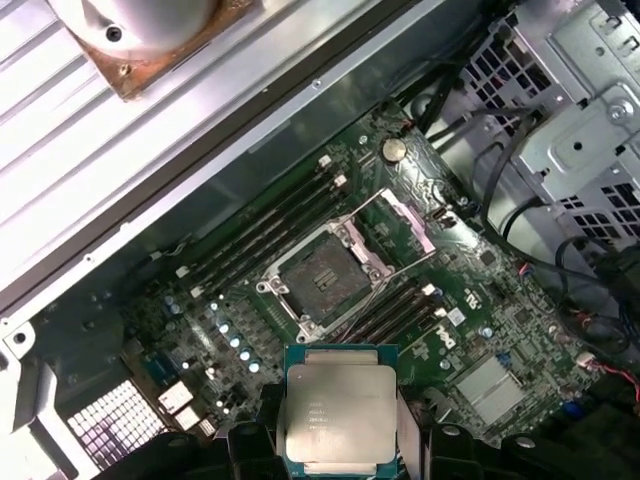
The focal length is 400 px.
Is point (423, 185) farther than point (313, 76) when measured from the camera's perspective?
Yes

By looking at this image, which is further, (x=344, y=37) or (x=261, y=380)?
(x=261, y=380)

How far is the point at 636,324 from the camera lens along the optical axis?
29.3 centimetres

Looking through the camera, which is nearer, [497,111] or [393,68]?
[393,68]

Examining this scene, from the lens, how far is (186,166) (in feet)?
0.618

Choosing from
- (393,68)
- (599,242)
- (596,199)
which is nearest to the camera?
(393,68)

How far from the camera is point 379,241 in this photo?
0.339 metres

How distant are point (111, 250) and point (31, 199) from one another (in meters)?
0.238

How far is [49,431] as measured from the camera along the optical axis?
0.201m

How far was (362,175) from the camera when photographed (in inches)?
13.40

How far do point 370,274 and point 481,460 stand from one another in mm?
227

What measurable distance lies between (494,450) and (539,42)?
26.6 cm

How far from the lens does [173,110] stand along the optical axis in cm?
36.1

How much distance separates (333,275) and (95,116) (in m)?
0.261

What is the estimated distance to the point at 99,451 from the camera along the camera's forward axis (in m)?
0.226

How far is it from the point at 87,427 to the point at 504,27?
0.372 meters

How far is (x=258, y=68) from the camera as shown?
1.188 feet

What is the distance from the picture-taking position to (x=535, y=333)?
0.340 metres

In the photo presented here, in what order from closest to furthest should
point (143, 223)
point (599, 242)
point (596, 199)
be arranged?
point (143, 223)
point (596, 199)
point (599, 242)

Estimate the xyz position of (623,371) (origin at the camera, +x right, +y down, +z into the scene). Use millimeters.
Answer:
(239, 100, 307)

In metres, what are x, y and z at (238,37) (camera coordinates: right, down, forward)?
(-0.073, -0.190, 0.363)

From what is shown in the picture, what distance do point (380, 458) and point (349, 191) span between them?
0.216m

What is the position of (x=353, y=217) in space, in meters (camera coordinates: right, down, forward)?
(0.030, -0.023, 0.339)
